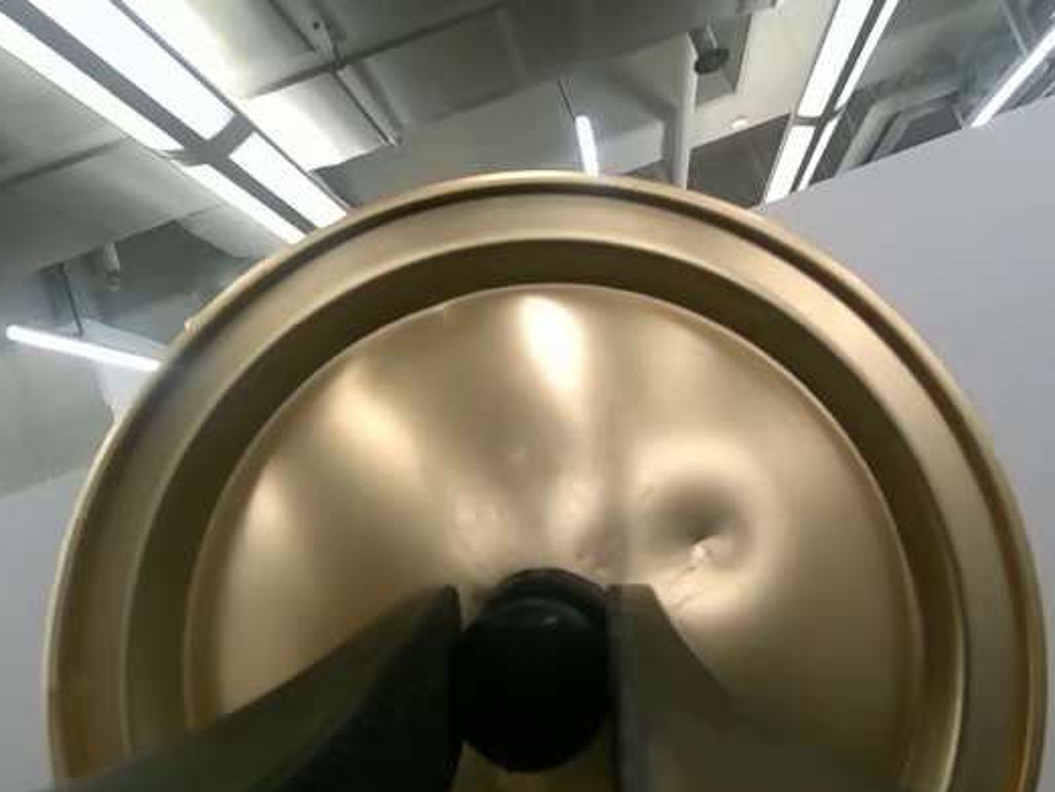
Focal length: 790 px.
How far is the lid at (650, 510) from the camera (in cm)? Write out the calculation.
Real span: about 15.8 cm
Opposite edges: (105, 452), (1025, 551)
Span in pixels = sqrt((1025 - 105)^2 + (551 - 452)^2) = 925 px
Distance = focal length * real span / span in pixels = 790 * 15.8 / 925 = 13.5 cm
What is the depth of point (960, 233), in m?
0.445
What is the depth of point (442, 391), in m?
0.145
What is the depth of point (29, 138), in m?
1.723
